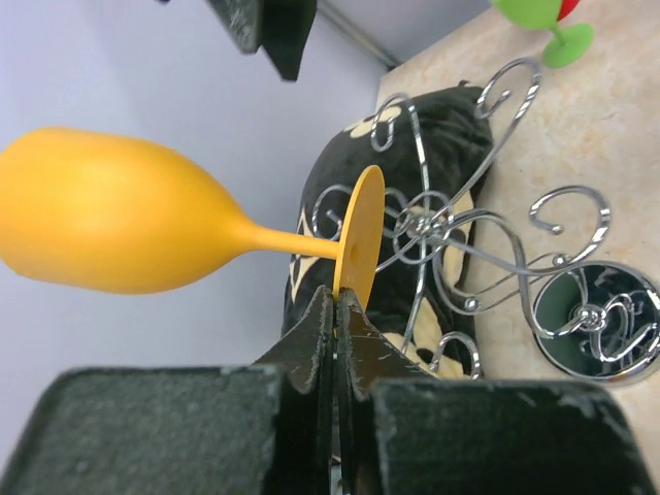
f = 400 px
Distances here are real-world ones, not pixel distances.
- straight-line distance the spot at [239, 201] to the spot at [553, 307]: 55.9 cm
- straight-line distance the spot at [474, 351] to the spot at [507, 166]: 30.8 cm
- straight-line distance the spot at [188, 170] to the spot at [51, 118]: 57.1 cm
- closest to lens, the spot at [51, 118] or the spot at [239, 201]: The spot at [51, 118]
- the spot at [227, 479] z distance from camera: 2.9 cm
